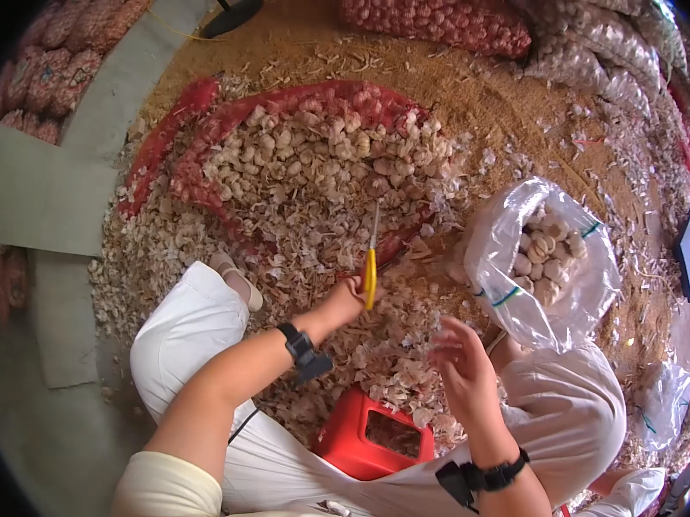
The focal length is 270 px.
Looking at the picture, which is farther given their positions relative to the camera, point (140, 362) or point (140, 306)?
point (140, 306)

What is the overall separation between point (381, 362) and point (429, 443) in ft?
0.813

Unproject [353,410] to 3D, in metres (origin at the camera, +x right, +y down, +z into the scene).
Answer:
(0.017, 0.349, 0.539)

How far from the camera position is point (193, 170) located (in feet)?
2.279

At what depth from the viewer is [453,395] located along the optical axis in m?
0.239

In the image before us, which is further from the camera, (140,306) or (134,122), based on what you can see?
(134,122)

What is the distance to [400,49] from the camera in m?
0.755

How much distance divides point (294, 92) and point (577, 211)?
2.526ft

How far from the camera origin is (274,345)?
353 mm

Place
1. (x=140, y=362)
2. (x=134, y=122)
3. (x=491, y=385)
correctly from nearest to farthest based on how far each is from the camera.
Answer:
(x=491, y=385), (x=140, y=362), (x=134, y=122)

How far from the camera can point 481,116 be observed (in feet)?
2.187

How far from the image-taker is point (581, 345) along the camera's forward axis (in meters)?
0.312

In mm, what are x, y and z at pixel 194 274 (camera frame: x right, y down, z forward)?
(-322, 32, 502)

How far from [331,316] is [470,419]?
0.247 metres

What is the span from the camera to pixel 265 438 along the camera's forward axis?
1.109ft

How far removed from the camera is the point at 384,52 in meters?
0.772

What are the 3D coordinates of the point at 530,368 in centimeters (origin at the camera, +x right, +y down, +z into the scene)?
(35.0, 21.0, 38.2)

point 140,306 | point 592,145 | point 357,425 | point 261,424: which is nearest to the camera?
point 261,424

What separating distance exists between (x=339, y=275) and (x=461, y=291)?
33.0cm

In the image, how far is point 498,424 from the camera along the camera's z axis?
0.206 metres

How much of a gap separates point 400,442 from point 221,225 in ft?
2.954

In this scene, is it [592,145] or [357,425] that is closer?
[357,425]

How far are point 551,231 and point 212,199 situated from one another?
2.953 feet
